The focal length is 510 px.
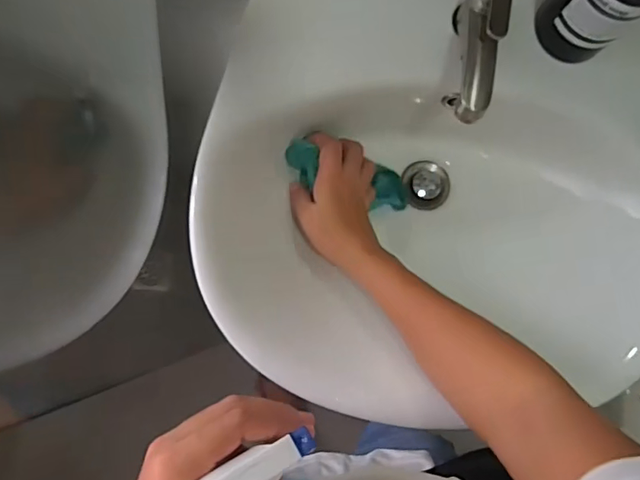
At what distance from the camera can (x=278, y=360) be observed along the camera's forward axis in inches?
19.97

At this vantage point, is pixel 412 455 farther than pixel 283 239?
No

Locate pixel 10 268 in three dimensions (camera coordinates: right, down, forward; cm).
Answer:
(-34.3, 3.4, 59.1)

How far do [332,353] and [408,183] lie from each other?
0.752 ft

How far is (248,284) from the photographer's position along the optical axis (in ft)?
1.70

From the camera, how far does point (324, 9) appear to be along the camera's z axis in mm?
520

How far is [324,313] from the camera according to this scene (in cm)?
52.7

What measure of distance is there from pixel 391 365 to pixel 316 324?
88 mm

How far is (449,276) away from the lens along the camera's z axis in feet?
1.99

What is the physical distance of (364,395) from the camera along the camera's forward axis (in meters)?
0.50

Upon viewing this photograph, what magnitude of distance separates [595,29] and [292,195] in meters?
0.32

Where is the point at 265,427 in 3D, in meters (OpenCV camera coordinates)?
(-0.032, 0.114, 0.303)

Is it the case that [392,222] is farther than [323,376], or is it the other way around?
[392,222]

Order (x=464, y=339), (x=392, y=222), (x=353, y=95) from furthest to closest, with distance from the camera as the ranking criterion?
(x=392, y=222) > (x=353, y=95) > (x=464, y=339)

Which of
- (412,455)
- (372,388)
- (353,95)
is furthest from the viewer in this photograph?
(353,95)

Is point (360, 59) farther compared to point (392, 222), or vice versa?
point (392, 222)

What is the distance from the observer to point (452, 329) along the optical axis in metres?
0.41

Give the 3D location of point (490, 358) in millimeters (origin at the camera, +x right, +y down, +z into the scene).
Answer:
(131, 92, 377)

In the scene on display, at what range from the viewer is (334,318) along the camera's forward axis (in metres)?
0.53

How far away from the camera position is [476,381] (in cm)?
38.0

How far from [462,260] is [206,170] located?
312 millimetres

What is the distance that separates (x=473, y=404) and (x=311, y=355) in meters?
0.18
